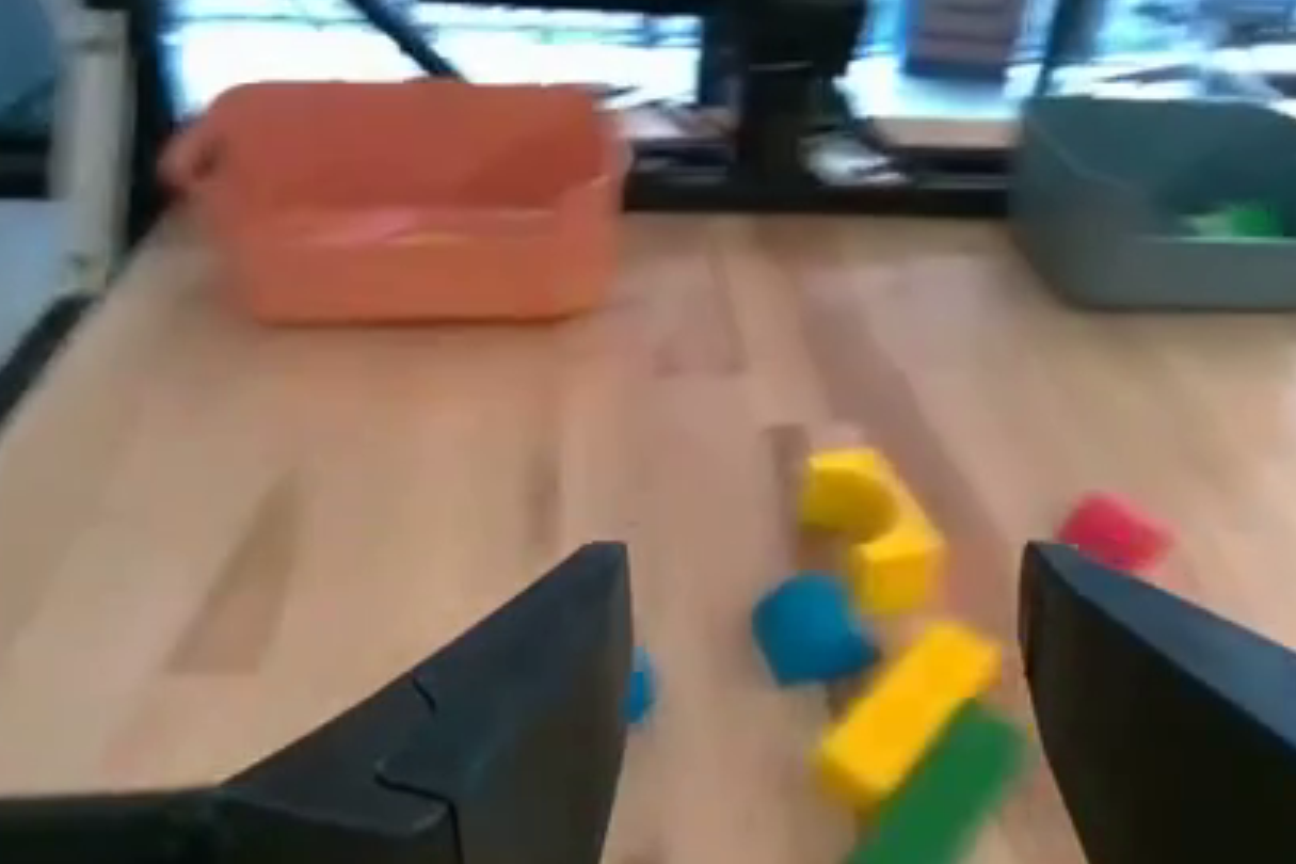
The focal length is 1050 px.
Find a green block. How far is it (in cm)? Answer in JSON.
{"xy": [907, 852], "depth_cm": 28.6}
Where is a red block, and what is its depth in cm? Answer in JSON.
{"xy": [1108, 529], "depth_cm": 40.1}
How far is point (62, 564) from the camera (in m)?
0.36
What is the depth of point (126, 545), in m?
0.38
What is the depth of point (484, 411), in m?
0.46
